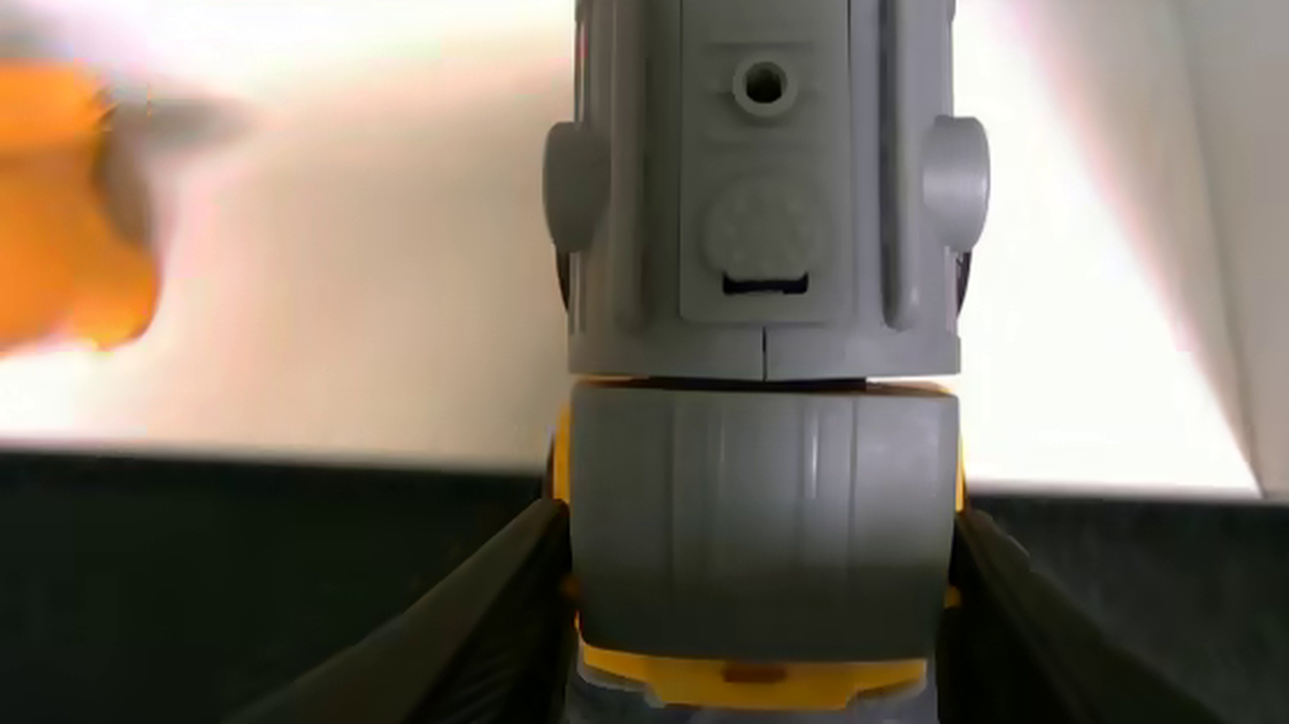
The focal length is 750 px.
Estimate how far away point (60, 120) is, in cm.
15.1
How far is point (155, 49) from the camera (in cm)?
20.4
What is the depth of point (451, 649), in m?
0.062
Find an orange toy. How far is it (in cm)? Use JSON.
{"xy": [79, 276], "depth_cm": 16.6}
